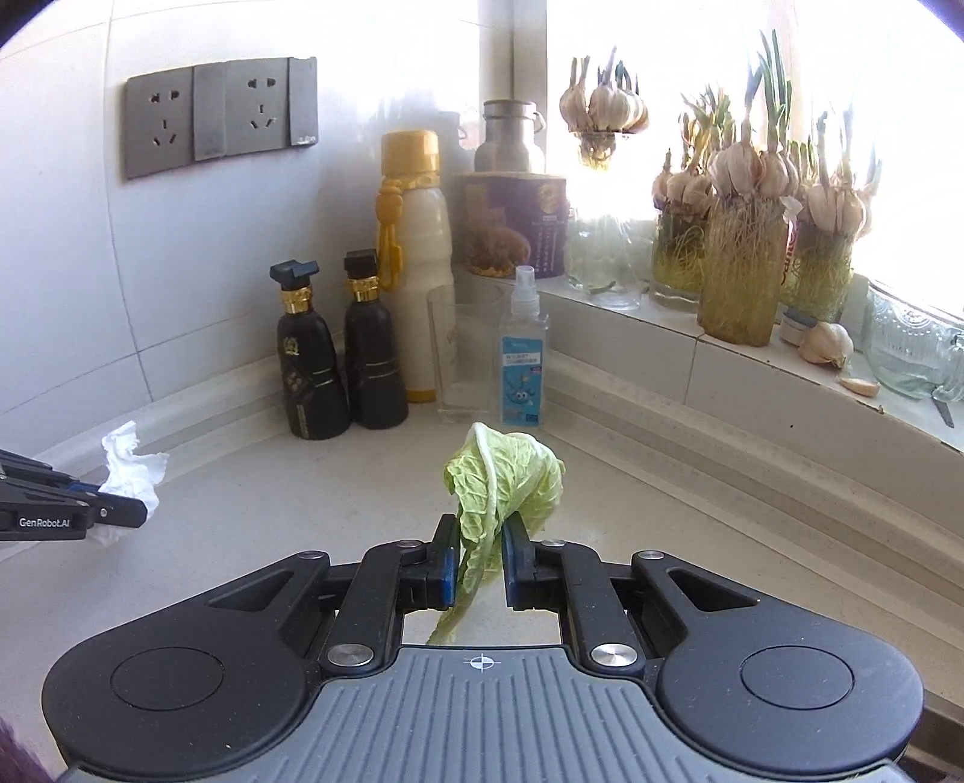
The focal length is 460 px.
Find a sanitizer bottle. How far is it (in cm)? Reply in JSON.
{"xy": [523, 330], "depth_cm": 33.7}
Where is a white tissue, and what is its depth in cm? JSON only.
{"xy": [135, 474], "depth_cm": 22.4}
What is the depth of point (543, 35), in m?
0.363
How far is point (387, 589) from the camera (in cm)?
7.5
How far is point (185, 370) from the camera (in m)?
0.324
